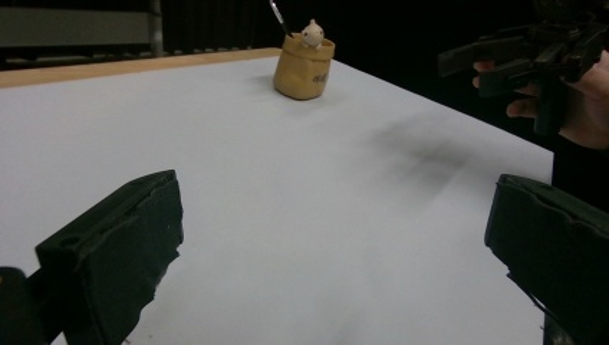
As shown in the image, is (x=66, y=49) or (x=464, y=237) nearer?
(x=464, y=237)

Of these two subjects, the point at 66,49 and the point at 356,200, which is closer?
the point at 356,200

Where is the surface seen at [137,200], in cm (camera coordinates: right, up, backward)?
(-3.8, -0.6, -7.1)

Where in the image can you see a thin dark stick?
(279, 16)

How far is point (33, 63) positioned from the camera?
1643 mm

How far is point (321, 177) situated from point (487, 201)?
7.50 inches

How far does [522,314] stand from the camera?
0.225 meters

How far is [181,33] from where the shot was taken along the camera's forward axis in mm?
2206

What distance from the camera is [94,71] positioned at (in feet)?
1.432

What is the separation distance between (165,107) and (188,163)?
114mm

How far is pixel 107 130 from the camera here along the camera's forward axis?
0.968 feet

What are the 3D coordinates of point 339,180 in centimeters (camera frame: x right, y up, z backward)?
(3.5, -0.8, -31.3)

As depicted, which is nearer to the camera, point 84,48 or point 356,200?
point 356,200

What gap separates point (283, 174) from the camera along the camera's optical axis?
29.9 cm

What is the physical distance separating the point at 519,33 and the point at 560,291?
369mm

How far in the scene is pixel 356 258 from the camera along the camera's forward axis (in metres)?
0.235

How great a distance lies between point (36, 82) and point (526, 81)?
531 millimetres

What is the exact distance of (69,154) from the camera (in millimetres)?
255
